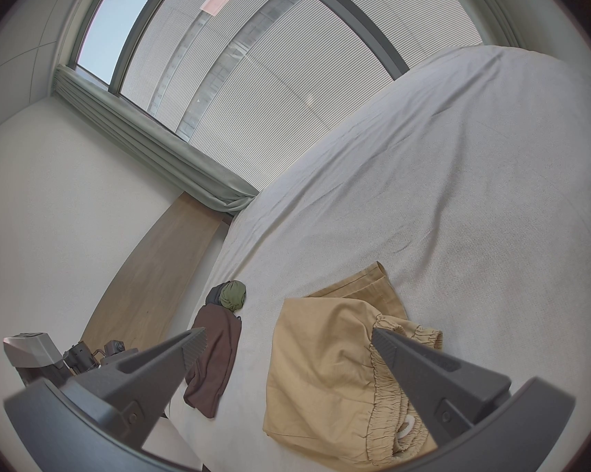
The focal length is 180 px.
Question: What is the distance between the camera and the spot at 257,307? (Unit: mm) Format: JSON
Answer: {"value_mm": 460}

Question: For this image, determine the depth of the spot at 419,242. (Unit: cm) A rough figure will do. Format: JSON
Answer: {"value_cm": 23}

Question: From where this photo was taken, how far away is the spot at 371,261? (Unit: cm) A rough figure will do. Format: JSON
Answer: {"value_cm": 28}

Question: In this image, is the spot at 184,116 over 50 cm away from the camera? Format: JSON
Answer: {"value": true}

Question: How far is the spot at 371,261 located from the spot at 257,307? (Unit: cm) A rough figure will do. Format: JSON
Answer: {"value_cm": 33}

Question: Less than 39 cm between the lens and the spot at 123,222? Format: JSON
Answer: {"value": false}

